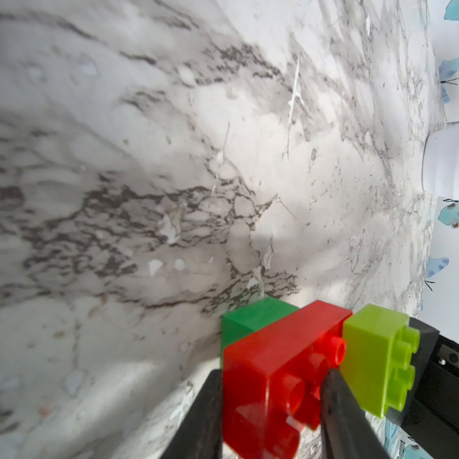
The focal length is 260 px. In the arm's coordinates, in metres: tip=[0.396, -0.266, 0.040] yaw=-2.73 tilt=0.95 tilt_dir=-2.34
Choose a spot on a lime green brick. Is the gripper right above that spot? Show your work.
Lime green brick: pixel (375, 358)
Spot straight below the gripper: (219, 352)
Offset right in the picture ≈ 0.021 m
Offset up in the picture ≈ 0.010 m, ignoring height (the point only appears below the landing spot because of the viewpoint)
Picture right, in the arm's axes = (cos(yaw), sin(yaw)) = (cos(-2.73), sin(-2.73)) = (-0.916, -0.400)
Picture up, in the arm's axes = (-sin(yaw), cos(yaw)) = (0.400, -0.916)
Move = offset right * picture right + offset up * picture up = 0.021 * (-0.916, -0.400) + 0.010 * (0.400, -0.916) = (-0.015, -0.018) m
Goal = tip + move = (0.396, -0.266) + (-0.015, -0.018) = (0.381, -0.284) m
Length of the move = sqrt((-0.015)^2 + (-0.018)^2) = 0.023 m
Lined up (within 0.02 m)? 0.023 >= 0.02, so no
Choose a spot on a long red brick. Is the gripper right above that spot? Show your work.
Long red brick: pixel (278, 358)
Spot straight below the gripper: (219, 352)
Offset right in the picture ≈ -0.011 m, ignoring height (the point only appears right of the landing spot because of the viewpoint)
Offset up in the picture ≈ 0.019 m, ignoring height (the point only appears below the landing spot because of the viewpoint)
Picture right, in the arm's axes = (cos(yaw), sin(yaw)) = (cos(-2.73), sin(-2.73)) = (-0.916, -0.400)
Picture up, in the arm's axes = (-sin(yaw), cos(yaw)) = (0.400, -0.916)
Move = offset right * picture right + offset up * picture up = -0.011 * (-0.916, -0.400) + 0.019 * (0.400, -0.916) = (0.018, -0.013) m
Goal = tip + move = (0.396, -0.266) + (0.018, -0.013) = (0.414, -0.279) m
Length of the move = sqrt(0.018^2 + (-0.013)^2) = 0.022 m
Lined up (within 0.02 m)? 0.022 >= 0.02, so no
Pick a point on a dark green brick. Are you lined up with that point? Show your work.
Dark green brick: pixel (250, 321)
Spot straight below the gripper: (219, 352)
Offset right in the picture ≈ 0.003 m
Offset up in the picture ≈ 0.017 m
Picture right, in the arm's axes = (cos(yaw), sin(yaw)) = (cos(-2.73), sin(-2.73)) = (-0.916, -0.400)
Picture up, in the arm's axes = (-sin(yaw), cos(yaw)) = (0.400, -0.916)
Move = offset right * picture right + offset up * picture up = 0.003 * (-0.916, -0.400) + 0.017 * (0.400, -0.916) = (0.004, -0.017) m
Goal = tip + move = (0.396, -0.266) + (0.004, -0.017) = (0.400, -0.283) m
Length of the move = sqrt(0.004^2 + (-0.017)^2) = 0.017 m
Lined up (within 0.02 m)? 0.017 < 0.02, so yes
